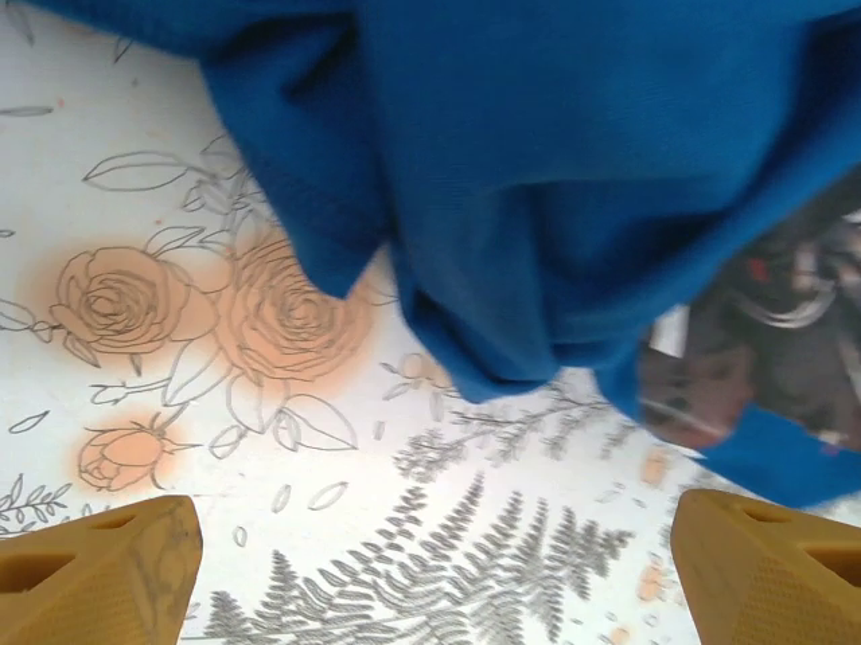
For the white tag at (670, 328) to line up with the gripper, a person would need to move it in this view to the left.
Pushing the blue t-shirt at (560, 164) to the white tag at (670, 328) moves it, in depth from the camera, farther
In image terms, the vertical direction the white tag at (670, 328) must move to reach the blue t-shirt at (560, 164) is up.
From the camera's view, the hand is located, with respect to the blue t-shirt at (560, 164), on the left.
